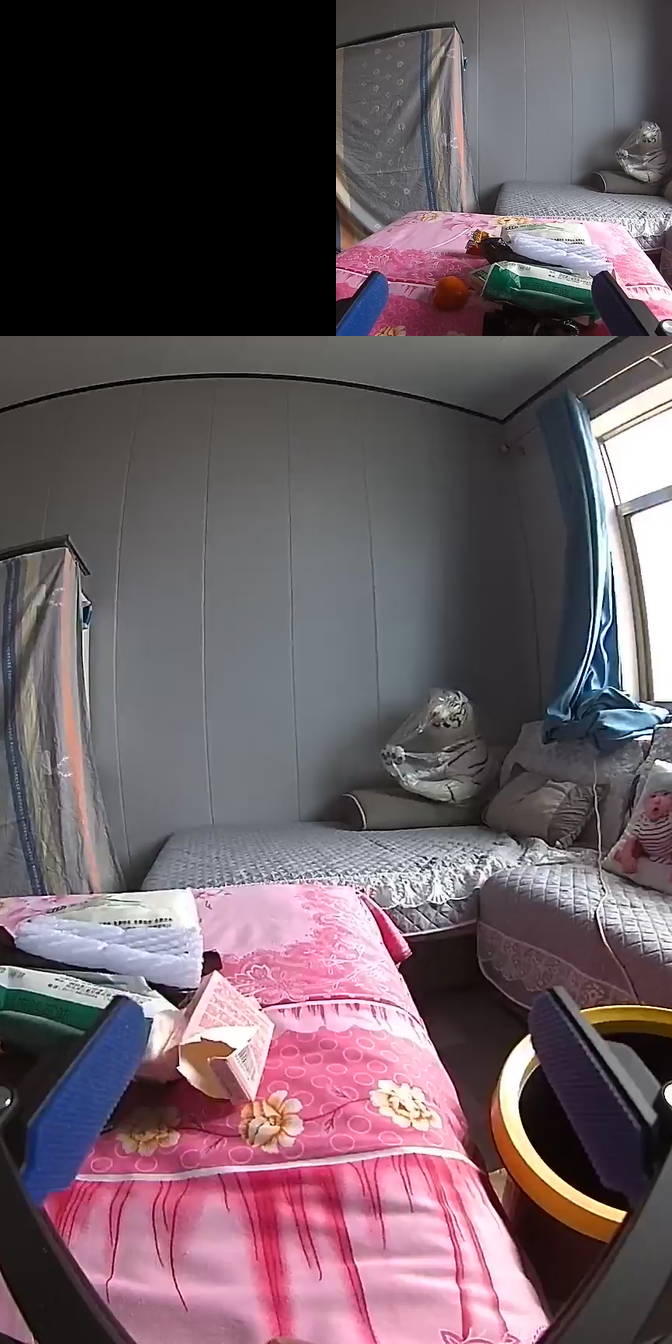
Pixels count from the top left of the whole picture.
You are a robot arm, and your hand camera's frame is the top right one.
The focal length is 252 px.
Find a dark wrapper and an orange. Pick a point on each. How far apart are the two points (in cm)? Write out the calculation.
Dark wrapper: pixel (503, 249), depth ≈ 35.0 cm
Orange: pixel (451, 293), depth ≈ 36.4 cm
Difference in the image plane ≈ 10.6 cm
Depth difference = 36.4 - 35.0 = 1.4 cm
Distance = sqrt(difference in the image plane^2 + depth difference^2) = sqrt(10.6^2 + 1.4^2) = 10.7 cm
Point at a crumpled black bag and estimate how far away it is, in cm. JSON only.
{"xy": [528, 334], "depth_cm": 27.3}
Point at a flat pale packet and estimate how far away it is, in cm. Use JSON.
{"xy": [549, 231], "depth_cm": 42.1}
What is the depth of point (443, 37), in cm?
139.2
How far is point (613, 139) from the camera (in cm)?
200.1
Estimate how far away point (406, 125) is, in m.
1.540
